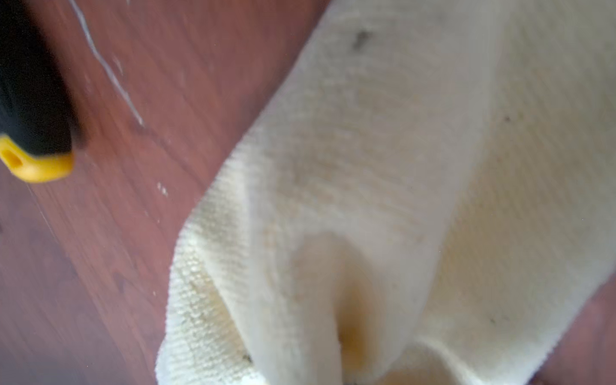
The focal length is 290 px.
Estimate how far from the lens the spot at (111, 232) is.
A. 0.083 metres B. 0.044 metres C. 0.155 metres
C
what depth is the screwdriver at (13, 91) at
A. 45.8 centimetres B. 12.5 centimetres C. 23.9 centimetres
B
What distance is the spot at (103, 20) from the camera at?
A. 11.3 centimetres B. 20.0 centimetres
A
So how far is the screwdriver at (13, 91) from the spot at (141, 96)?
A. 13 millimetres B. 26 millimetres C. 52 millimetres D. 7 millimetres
C
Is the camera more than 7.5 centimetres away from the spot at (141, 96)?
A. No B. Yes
B
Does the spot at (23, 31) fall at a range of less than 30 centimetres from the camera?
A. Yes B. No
A
